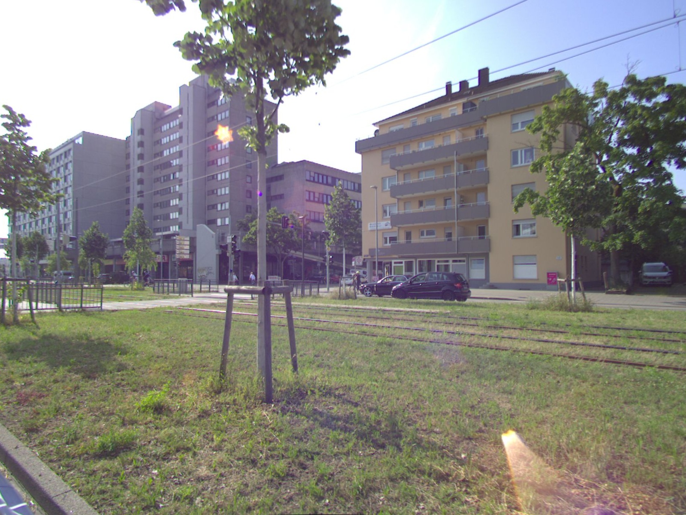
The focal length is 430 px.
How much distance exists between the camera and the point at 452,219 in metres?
37.7

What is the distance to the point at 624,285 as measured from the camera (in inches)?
1161

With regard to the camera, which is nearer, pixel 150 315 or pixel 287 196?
pixel 150 315

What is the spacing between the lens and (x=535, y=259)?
33.6 metres

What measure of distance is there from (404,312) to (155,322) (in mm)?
7907

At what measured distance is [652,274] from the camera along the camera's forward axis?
32591mm

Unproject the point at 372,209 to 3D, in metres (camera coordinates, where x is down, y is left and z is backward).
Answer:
(-4.92, -3.06, -44.92)

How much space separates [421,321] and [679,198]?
20.9 metres

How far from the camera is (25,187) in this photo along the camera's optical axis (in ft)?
35.6

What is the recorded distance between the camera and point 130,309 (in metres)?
16.9

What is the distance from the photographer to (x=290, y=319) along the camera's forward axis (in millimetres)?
13141

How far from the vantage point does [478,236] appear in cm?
3801

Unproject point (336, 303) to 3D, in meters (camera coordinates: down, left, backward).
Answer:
(2.00, 0.29, -19.24)

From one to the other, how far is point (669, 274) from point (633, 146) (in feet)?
35.6

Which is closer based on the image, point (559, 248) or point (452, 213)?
point (559, 248)

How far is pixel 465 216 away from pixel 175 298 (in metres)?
24.5

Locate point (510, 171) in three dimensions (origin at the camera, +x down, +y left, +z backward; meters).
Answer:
(-6.69, -13.35, -34.84)

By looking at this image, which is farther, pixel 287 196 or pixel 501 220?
pixel 287 196

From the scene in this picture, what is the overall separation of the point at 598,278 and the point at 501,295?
17871mm

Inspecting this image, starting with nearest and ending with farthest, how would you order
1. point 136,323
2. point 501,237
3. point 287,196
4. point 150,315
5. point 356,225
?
1. point 136,323
2. point 150,315
3. point 356,225
4. point 501,237
5. point 287,196

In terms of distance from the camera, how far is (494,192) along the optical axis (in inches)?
1400

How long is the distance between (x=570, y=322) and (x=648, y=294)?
20810 millimetres

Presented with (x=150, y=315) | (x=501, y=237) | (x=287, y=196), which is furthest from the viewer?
(x=287, y=196)
